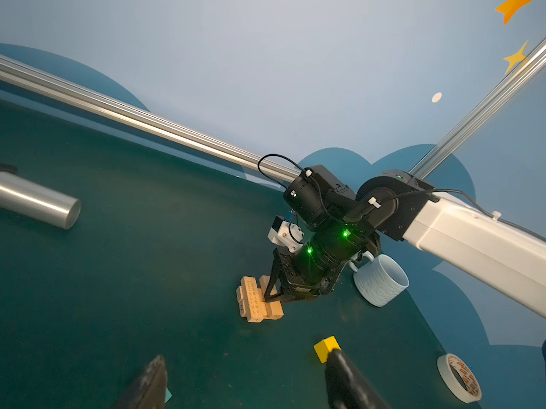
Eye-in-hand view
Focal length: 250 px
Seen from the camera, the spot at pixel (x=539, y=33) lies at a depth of 71.5 centimeters.
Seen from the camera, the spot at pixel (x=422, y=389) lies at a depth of 53.5 centimeters.
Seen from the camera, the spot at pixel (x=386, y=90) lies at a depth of 70.4 centimeters.
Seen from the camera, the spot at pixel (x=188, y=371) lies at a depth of 30.6 centimeters.
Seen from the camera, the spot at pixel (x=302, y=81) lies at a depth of 63.1 centimeters.
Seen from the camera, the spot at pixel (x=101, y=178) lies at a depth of 43.1 centimeters.
